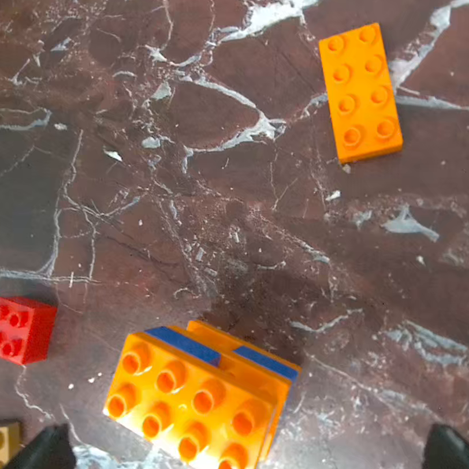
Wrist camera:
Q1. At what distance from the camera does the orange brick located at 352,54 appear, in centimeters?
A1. 20.6

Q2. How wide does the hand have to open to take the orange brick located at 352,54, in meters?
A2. 0.031

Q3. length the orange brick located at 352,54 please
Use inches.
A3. 2.6

